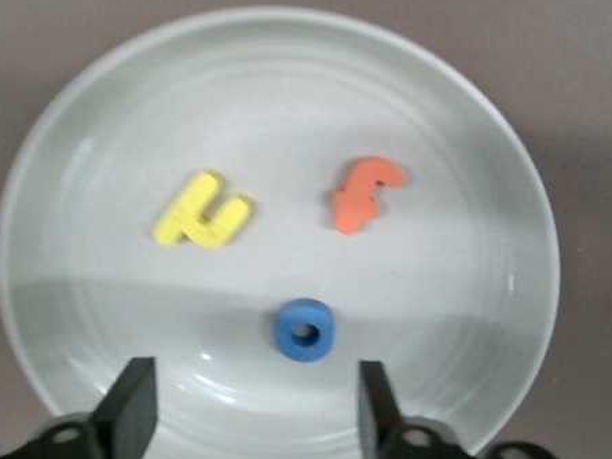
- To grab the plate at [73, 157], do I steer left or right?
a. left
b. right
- a.
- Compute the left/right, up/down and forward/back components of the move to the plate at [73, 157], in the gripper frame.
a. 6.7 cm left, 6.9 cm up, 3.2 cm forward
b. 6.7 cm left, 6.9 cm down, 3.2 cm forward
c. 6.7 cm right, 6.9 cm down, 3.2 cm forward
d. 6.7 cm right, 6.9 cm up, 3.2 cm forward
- a.
